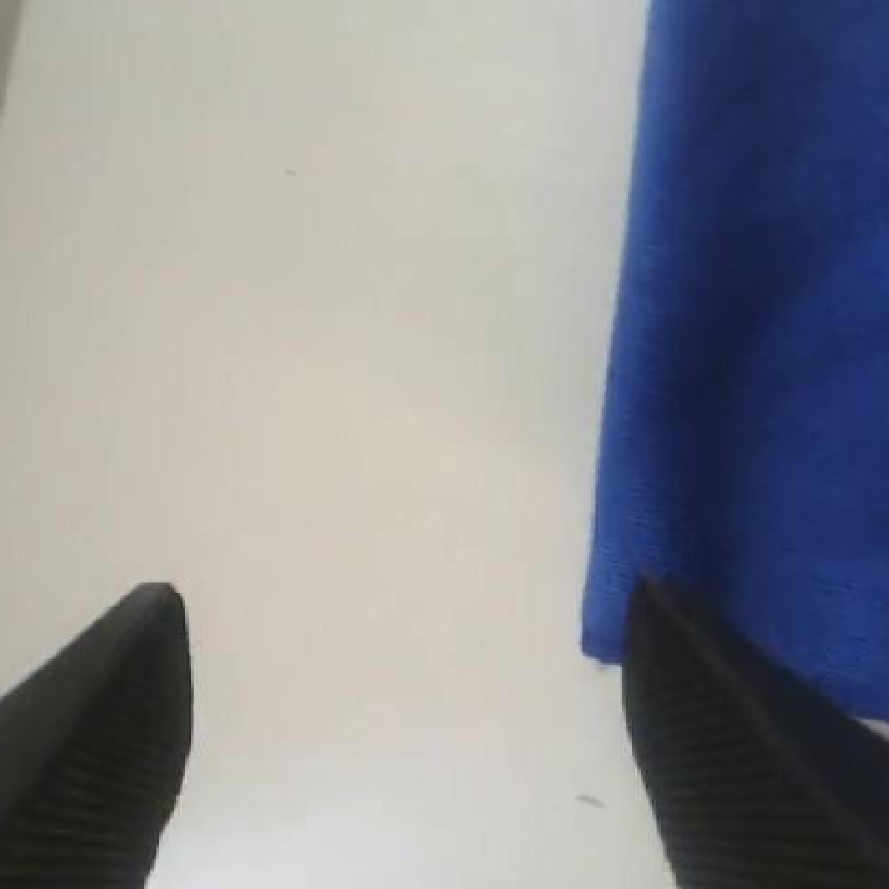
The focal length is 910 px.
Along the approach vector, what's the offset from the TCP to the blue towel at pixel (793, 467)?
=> Approx. 2 inches.
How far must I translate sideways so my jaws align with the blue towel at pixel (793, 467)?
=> 3 inches right.
